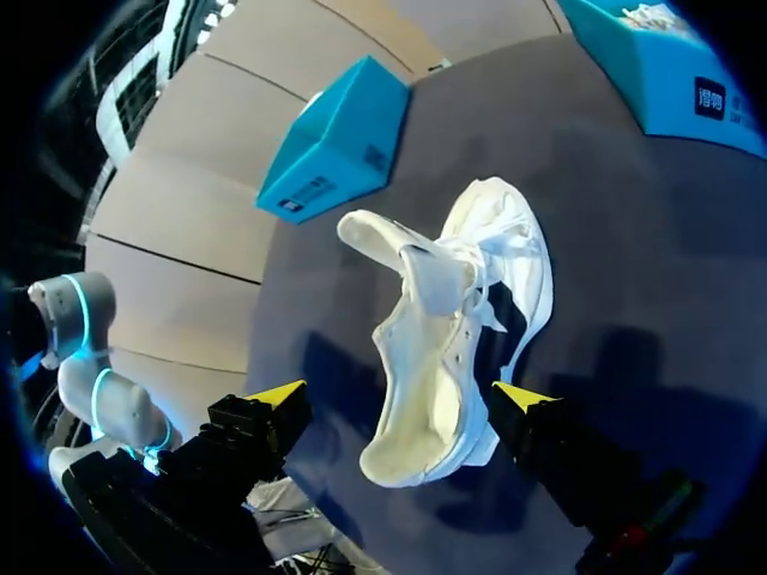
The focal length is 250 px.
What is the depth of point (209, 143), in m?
1.101
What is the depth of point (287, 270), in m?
0.629
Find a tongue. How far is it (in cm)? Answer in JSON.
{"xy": [435, 276], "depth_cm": 11.9}
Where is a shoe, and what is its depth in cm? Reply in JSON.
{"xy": [475, 302], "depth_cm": 15.9}
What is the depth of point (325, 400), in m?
0.396
